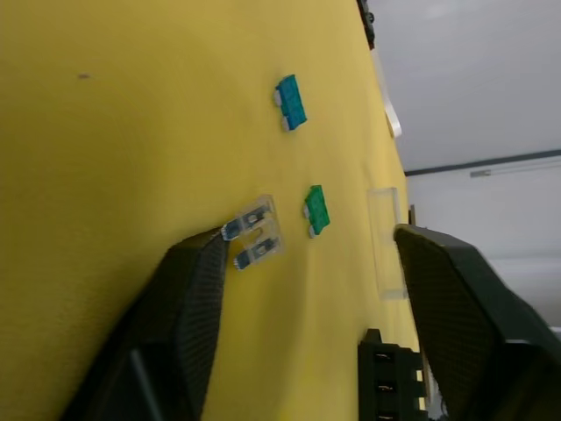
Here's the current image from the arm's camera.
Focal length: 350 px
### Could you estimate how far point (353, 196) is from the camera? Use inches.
9.1 in

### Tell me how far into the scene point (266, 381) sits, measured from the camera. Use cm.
9.5 cm

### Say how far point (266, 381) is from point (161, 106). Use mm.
76 mm

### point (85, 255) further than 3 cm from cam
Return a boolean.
True

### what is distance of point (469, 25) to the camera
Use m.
0.841 m

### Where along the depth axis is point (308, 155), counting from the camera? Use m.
0.155 m

